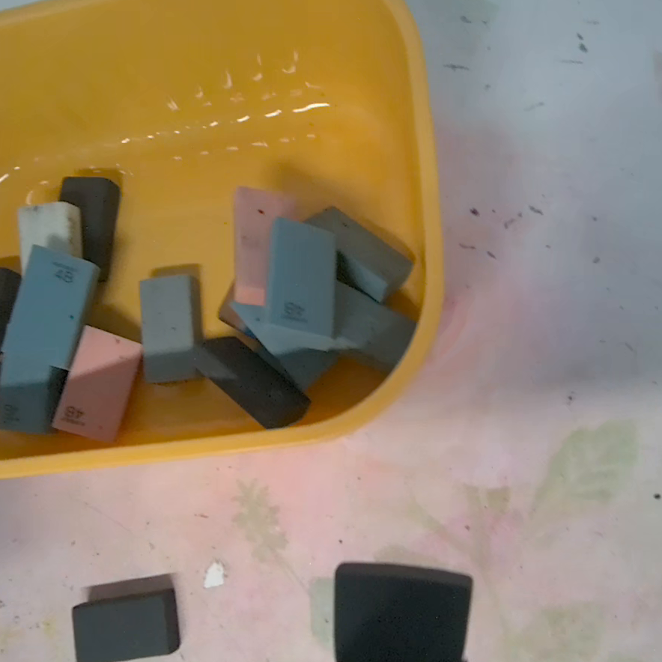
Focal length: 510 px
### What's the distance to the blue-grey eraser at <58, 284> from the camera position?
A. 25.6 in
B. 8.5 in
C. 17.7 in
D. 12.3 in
B

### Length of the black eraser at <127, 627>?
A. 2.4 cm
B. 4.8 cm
B

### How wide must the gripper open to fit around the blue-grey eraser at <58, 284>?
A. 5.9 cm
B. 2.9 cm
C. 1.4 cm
B

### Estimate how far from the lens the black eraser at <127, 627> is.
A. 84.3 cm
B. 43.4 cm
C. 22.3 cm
C

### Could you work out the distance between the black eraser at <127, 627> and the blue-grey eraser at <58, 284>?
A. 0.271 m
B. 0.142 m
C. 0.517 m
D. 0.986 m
B

